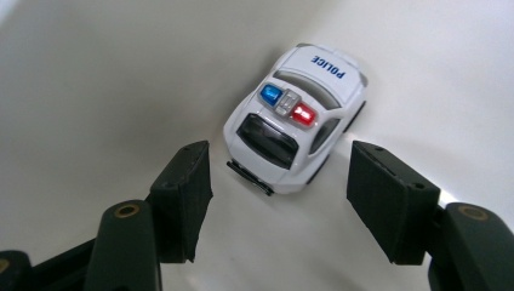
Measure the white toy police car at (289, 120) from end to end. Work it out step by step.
True size ≈ 6.5 cm
Edge pixels: (247, 180), (339, 52)
Size in the image = √((339 − 247)² + (180 − 52)²) = 158 px
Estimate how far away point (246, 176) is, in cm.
10.8
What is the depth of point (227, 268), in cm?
12.2
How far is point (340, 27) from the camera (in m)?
0.13
